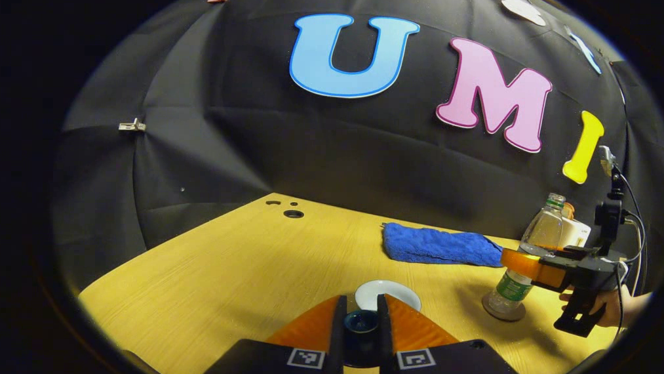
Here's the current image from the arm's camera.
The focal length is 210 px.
In this picture, how far from the camera is the round coaster located at (513, 317) (cm)? A rough figure will do.
Answer:
17 cm
distance camera the point at (410, 96)
Report lengths in cm. A rough figure will do.
Answer:
47 cm
For this image, determine the depth of the wooden table located at (233, 270). Report lengths in cm. A rough figure will do.
Answer:
29 cm
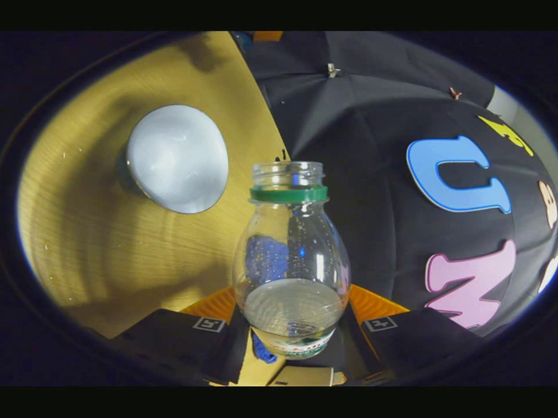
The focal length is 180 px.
In this picture, how far from the camera is the point at (243, 202) (cm)? A rough figure will do.
Answer:
26 cm
distance camera the point at (235, 162)
Report lengths in cm. A rough figure will do.
Answer:
24 cm
For this image, determine the depth of the point at (248, 265). Report lengths in cm. A rough figure will do.
Answer:
9 cm
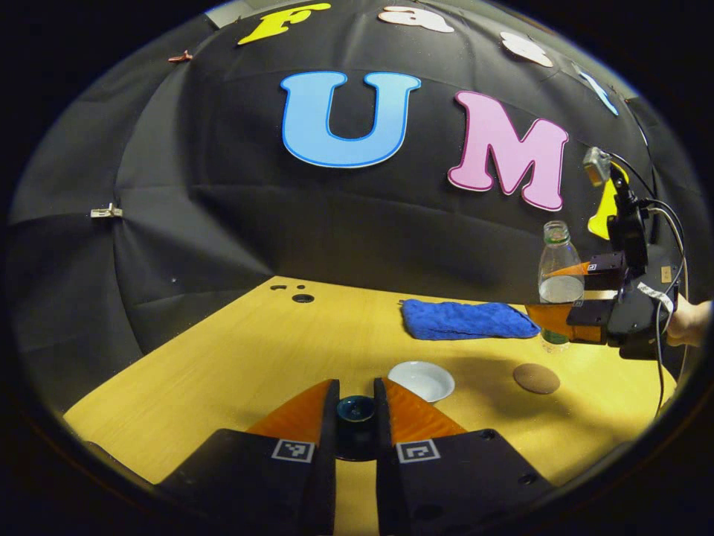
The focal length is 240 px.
In this picture, how far from the camera is the wooden table located at (231, 356) (cm)? A rough figure will do.
Answer:
31 cm
distance camera the round brown coaster located at (537, 378)
Report lengths in cm. A rough figure will do.
Answer:
28 cm
For this image, determine the depth of the blue cloth located at (467, 318). Report lengths in cm. A rough figure will do.
Answer:
50 cm
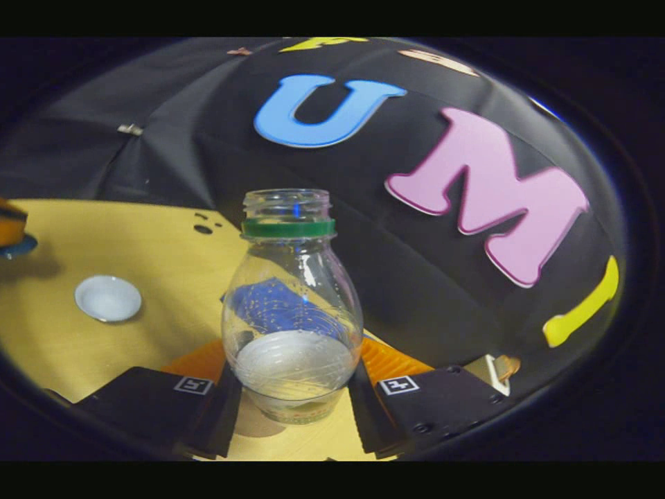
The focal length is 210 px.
In this picture, how far from the camera is the point at (231, 242) (cm)? A rough figure will do.
Answer:
52 cm
distance camera the point at (192, 228)
Report lengths in cm. A rough figure will do.
Answer:
45 cm
For this image, determine the depth of the point at (263, 360). Report lengths in cm. A rough figure will do.
Answer:
7 cm
